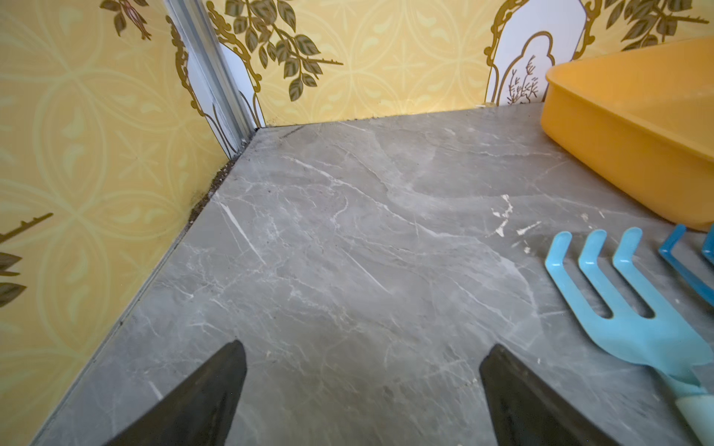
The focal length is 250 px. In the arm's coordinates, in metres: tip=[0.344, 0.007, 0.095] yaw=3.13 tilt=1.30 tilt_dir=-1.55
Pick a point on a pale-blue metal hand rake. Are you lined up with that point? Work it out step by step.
Pale-blue metal hand rake: pixel (623, 333)
Where the gripper would land if it went straight down: (375, 416)
Gap right in the image ≈ 0.169 m
Gap up in the image ≈ 0.037 m
Image right, in the arm's axes = (cos(yaw), sin(yaw)) = (cos(3.13), sin(3.13)) = (-1.000, 0.012)
Image up, in the arm's axes = (-sin(yaw), cos(yaw)) = (-0.012, -1.000)
Move = gap right × image right + gap up × image up = 0.169 × (-1.000, 0.012) + 0.037 × (-0.012, -1.000) = (-0.169, -0.035) m
Target = tip + move = (0.344, 0.007) + (-0.169, -0.035) = (0.175, -0.028) m
Length of the move = √((-0.169)² + (-0.035)²) = 0.173 m
Lined up (within 0.02 m)? 0.173 ≥ 0.02, so no
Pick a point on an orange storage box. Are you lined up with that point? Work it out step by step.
Orange storage box: pixel (626, 126)
Where the gripper would land if it went straight down: (375, 416)
Gap right in the image ≈ 0.242 m
Gap up in the image ≈ 0.181 m
Image right, in the arm's axes = (cos(yaw), sin(yaw)) = (cos(3.13), sin(3.13)) = (-1.000, 0.012)
Image up, in the arm's axes = (-sin(yaw), cos(yaw)) = (-0.012, -1.000)
Move = gap right × image right + gap up × image up = 0.242 × (-1.000, 0.012) + 0.181 × (-0.012, -1.000) = (-0.244, -0.178) m
Target = tip + move = (0.344, 0.007) + (-0.244, -0.178) = (0.100, -0.171) m
Length of the move = √((-0.244)² + (-0.178)²) = 0.302 m
Lined up (within 0.02 m)? 0.302 ≥ 0.02, so no
